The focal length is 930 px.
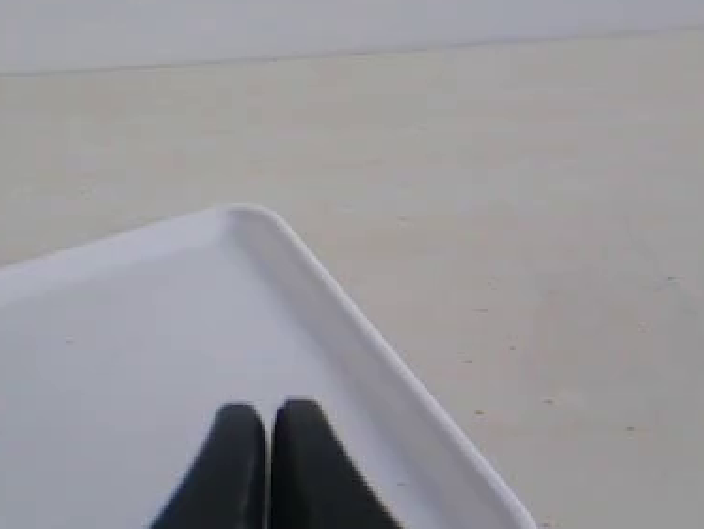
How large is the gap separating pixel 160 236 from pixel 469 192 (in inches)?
6.82

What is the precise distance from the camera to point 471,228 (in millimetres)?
497

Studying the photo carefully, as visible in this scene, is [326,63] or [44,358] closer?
[44,358]

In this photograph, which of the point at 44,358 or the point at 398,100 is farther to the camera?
the point at 398,100

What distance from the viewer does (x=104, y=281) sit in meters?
0.460

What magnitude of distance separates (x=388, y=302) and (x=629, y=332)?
0.107 metres

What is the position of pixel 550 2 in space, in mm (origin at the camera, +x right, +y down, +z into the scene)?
(141, -187, 672)

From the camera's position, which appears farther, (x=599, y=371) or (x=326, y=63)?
(x=326, y=63)

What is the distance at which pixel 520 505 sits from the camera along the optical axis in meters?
0.337

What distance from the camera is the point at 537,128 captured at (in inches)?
23.04

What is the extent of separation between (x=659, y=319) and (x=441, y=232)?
4.55 inches

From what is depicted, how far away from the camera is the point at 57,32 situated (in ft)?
2.140

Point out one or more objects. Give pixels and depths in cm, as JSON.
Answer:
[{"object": "white tray", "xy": [53, 375], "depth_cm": 40.5}]

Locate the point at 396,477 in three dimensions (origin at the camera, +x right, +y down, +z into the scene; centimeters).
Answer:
(1.6, 8.0, 36.0)

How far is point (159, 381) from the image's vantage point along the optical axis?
402 mm

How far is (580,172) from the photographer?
1.779 ft

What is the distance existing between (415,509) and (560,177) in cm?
25.2

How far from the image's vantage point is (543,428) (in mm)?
380
